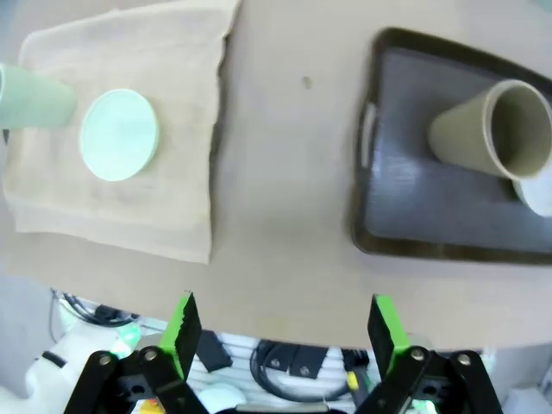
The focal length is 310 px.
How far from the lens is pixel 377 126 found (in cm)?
36.5

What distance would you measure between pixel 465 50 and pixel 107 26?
49.8 cm

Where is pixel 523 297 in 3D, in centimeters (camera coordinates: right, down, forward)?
(40.8, 13.9, 39.0)

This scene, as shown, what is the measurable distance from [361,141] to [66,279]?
0.52 m

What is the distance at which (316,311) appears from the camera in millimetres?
420

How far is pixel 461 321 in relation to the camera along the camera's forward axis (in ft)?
1.33

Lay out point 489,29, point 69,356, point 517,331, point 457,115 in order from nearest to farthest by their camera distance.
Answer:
1. point 457,115
2. point 489,29
3. point 517,331
4. point 69,356

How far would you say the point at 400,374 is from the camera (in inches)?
3.27

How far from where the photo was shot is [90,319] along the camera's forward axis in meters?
0.57

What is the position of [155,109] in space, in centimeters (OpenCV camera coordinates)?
(-16.0, -13.7, 37.9)

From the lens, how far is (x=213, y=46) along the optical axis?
0.35m

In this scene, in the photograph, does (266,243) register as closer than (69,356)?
Yes

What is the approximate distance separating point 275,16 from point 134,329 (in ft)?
2.13

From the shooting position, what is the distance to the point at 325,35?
0.35 meters

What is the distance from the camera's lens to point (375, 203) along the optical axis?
0.38 m

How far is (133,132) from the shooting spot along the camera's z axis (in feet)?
1.22

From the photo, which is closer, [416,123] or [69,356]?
[416,123]

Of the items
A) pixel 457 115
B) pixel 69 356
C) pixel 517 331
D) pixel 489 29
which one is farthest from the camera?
pixel 69 356

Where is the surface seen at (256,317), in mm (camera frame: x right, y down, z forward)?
(-28, 148, 429)

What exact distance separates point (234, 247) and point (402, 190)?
23.1cm

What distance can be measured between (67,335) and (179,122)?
1.731ft

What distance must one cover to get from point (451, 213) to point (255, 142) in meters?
0.28
